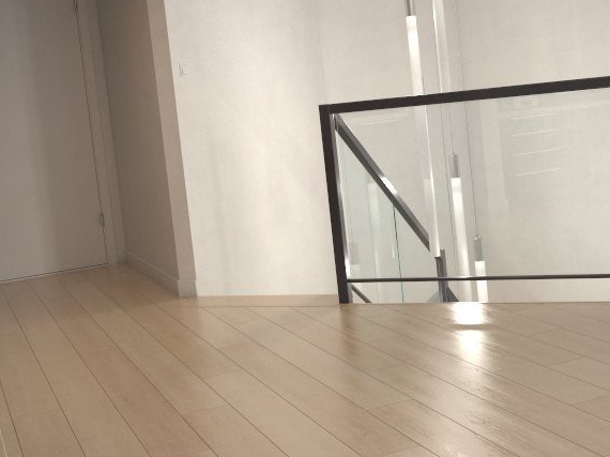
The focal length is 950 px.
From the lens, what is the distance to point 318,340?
415 cm

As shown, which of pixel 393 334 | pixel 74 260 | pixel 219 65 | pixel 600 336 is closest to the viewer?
pixel 600 336

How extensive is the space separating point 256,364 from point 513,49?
4.02 m

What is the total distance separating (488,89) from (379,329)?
120cm

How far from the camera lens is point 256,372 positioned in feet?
12.4

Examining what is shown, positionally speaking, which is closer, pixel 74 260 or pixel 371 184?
pixel 371 184

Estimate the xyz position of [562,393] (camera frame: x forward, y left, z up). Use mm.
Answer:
(3185, -848, -540)

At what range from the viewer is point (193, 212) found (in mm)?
5333

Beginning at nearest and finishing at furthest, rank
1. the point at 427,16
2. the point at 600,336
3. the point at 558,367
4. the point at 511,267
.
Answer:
the point at 558,367
the point at 600,336
the point at 511,267
the point at 427,16

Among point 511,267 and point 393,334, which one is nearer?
point 393,334

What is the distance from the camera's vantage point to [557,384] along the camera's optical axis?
3272 millimetres

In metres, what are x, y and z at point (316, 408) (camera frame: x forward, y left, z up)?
(3.29, -0.04, -0.61)

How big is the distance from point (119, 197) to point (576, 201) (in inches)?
139

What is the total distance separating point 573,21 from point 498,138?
235 centimetres

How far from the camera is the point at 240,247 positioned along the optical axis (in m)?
5.84

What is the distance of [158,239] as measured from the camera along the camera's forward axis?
5733 millimetres

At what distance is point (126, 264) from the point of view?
6688 mm

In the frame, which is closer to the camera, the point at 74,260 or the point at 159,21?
the point at 159,21

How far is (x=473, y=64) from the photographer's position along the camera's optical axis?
24.7 feet

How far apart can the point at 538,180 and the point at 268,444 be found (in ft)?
6.54

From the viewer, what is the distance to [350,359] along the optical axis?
3.83m

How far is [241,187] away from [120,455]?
3002 mm

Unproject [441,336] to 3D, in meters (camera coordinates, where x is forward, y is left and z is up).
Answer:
(4.01, -0.57, -0.45)
